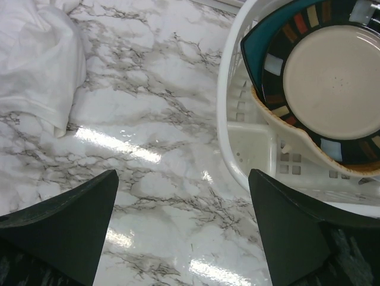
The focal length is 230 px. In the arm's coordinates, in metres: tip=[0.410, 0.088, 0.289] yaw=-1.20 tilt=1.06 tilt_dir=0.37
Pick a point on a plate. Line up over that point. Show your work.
Plate: at (332, 84)
Where the gripper would land: (189, 184)
Error right in the picture ≈ 0.201 m
Error up in the picture ≈ 0.131 m
Picture right, in the arm's axes = (cos(yaw), sin(yaw)) = (cos(-1.20), sin(-1.20)) = (0.362, -0.932)
Picture up, in the arm's axes = (-sin(yaw), cos(yaw)) = (0.932, 0.362)
Move = error right · picture right + error up · picture up = 0.201 · (0.362, -0.932) + 0.131 · (0.932, 0.362) = (0.195, -0.140) m
New position = tip + move = (0.410, 0.088) + (0.195, -0.140) = (0.605, -0.052) m
Distance to move = √(0.195² + (-0.140)²) = 0.240 m
Lined up already (within 0.02 m)? 0.240 ≥ 0.02, so no
